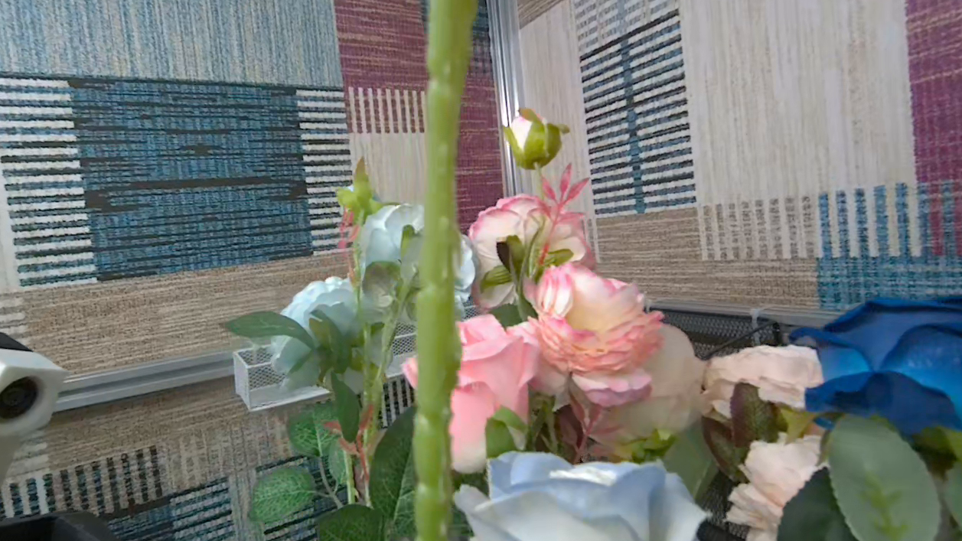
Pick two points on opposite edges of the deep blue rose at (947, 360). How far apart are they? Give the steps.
Physical span ≈ 3.8 cm
Edge pixels: (946, 298), (950, 427)
Apparent span = √((950 − 946)² + (427 − 298)²) = 129 px
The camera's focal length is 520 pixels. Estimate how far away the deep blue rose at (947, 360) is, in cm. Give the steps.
Depth = focal length × physical span / apparent span = 520 × 3.8 / 129 = 15.3 cm
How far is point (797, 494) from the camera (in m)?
0.19
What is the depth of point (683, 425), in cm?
24.8
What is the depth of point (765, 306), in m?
0.57
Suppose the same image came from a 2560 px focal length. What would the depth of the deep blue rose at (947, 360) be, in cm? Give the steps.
Depth = focal length × physical span / apparent span = 2560 × 3.8 / 129 = 75.4 cm
